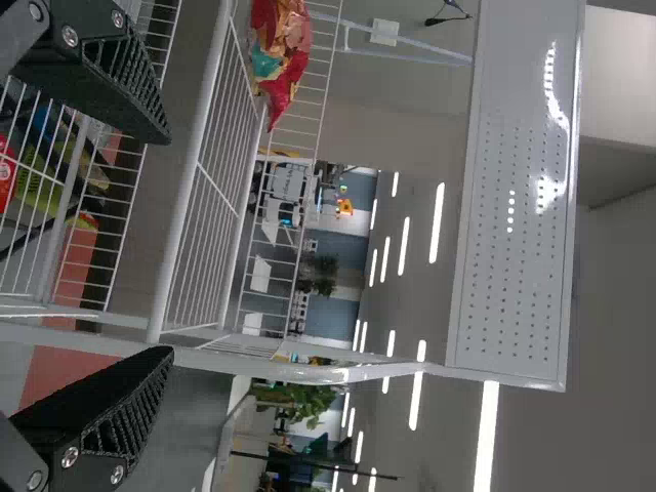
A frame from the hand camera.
* **snack bag position in the image:** (279, 51)
* **the surface at (615, 274) distance from lens:** 2.23 m
